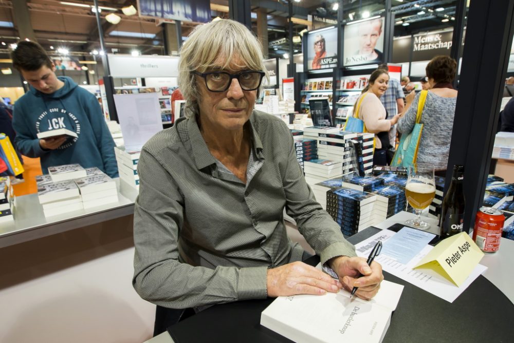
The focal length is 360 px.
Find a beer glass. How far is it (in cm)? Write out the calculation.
Position in the image: (420, 192)
Opposite edges: (417, 228), (421, 164)
Apparent size = sqrt((421 - 417)**2 + (228 - 164)**2) = 64 px
Physical size ~ 17.3 cm
Depth = focal length * physical size / apparent size = 360 * 17.3 / 64 = 97.3 cm
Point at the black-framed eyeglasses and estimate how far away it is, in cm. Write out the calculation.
Position in the image: (226, 79)
Opposite edges: (193, 73), (261, 79)
Apparent size = sqrt((261 - 193)**2 + (79 - 73)**2) = 68 px
Physical size ~ 15.5 cm
Depth = focal length * physical size / apparent size = 360 * 15.5 / 68 = 82.1 cm
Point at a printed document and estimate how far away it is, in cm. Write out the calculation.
Position in the image: (417, 274)
Opposite edges: (358, 243), (464, 289)
Apparent size = sqrt((464 - 358)**2 + (289 - 243)**2) = 116 px
Physical size ~ 24.0 cm
Depth = focal length * physical size / apparent size = 360 * 24.0 / 116 = 74.5 cm
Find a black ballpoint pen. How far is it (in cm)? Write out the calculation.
Position in the image: (370, 260)
Opposite edges: (350, 297), (380, 241)
Apparent size = sqrt((380 - 350)**2 + (297 - 241)**2) = 64 px
Physical size ~ 13.2 cm
Depth = focal length * physical size / apparent size = 360 * 13.2 / 64 = 74.2 cm
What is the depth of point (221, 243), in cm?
87.9
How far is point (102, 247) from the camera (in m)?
1.381
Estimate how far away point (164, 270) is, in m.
0.738
